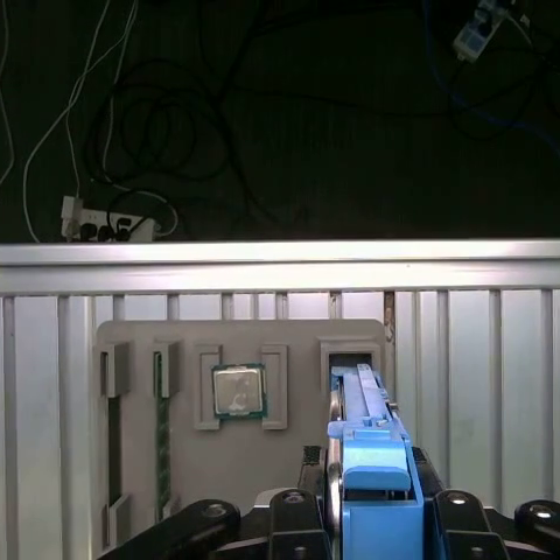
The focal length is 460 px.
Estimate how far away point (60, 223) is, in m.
1.146
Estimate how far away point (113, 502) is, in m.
0.314
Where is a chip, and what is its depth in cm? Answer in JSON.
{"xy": [239, 391], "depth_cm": 31.6}
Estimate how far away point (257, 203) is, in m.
1.163
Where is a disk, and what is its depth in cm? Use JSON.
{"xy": [370, 448], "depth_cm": 12.8}
